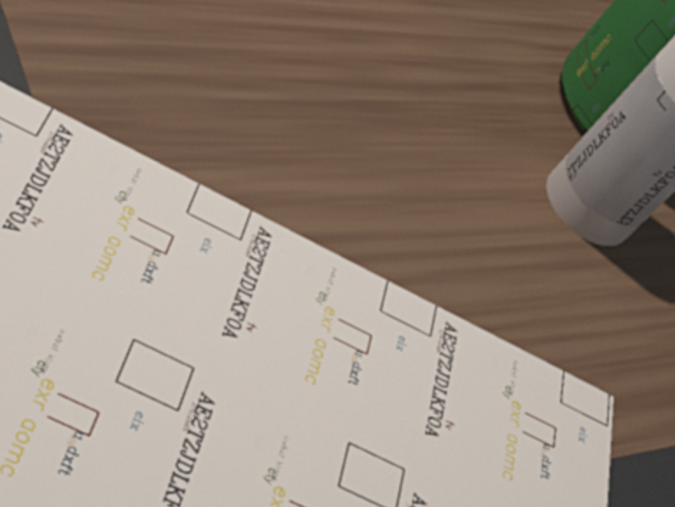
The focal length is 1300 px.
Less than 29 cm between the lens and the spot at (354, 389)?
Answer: No.
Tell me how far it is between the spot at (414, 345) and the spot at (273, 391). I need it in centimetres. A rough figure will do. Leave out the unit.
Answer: 7
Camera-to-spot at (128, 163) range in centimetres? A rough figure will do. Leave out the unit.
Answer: 46
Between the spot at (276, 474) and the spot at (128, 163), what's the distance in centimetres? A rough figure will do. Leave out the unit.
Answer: 13
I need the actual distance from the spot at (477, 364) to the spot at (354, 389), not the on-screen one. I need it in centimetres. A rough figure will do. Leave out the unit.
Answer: 6
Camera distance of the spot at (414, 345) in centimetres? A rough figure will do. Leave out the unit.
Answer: 47
